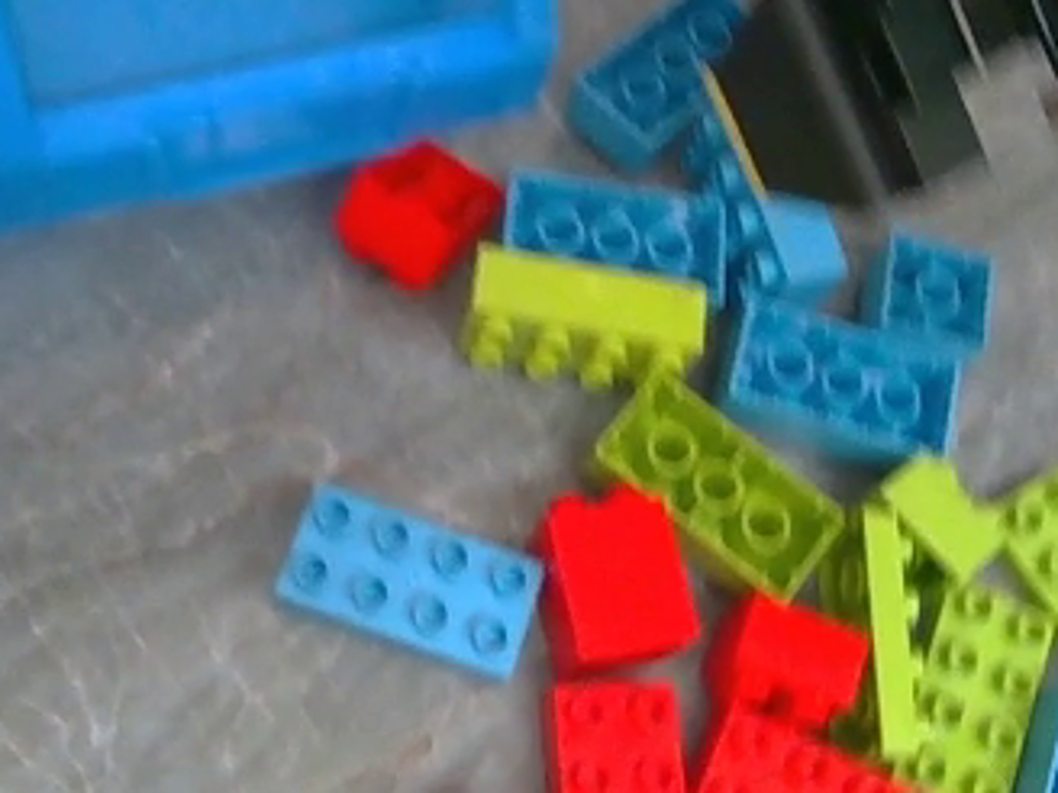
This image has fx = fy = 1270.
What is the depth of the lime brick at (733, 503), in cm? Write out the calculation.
Physical size ≈ 6.6 cm
Opposite edges: (622, 414), (813, 567)
Apparent size = √((813 − 622)² + (567 − 414)²) = 245 px
Depth = focal length × physical size / apparent size = 1270 × 6.6 / 245 = 34.2 cm
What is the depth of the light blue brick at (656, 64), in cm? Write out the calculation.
Physical size ≈ 3.1 cm
Opposite edges: (629, 37), (697, 105)
Apparent size = √((697 − 629)² + (105 − 37)²) = 96 px
Depth = focal length × physical size / apparent size = 1270 × 3.1 / 96 = 41.0 cm
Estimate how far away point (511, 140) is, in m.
0.398
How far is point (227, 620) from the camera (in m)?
0.335
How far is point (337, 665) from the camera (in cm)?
33.4
